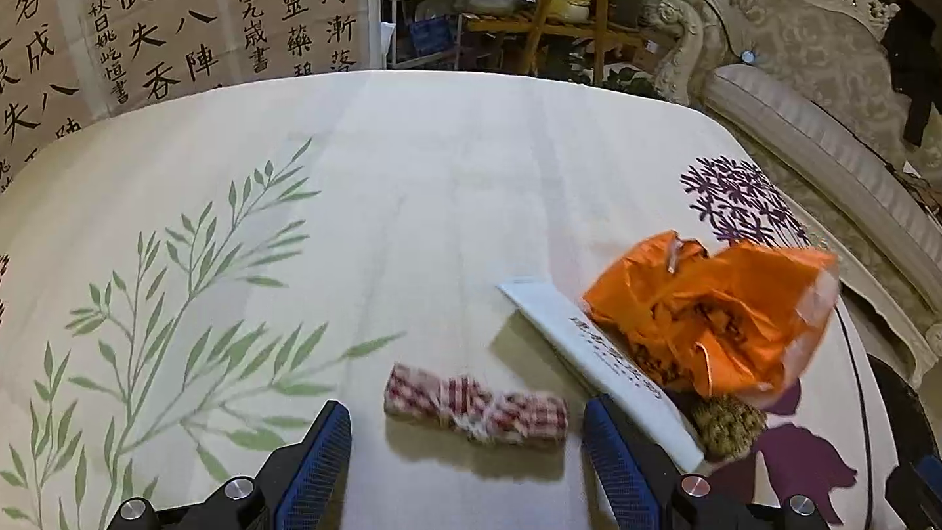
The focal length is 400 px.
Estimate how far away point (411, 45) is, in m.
1.073
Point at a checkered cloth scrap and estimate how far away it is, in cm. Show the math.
Location: (459, 404)
Edge pixels: (385, 390), (566, 429)
Apparent size = √((566 - 385)² + (429 - 390)²) = 185 px
Real size ≈ 5.5 cm
Depth = focal length × real size / apparent size = 400 × 5.5 / 185 = 11.9 cm
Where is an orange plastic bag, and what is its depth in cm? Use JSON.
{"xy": [736, 321], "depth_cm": 10.3}
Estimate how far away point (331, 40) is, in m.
0.718
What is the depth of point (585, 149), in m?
0.221
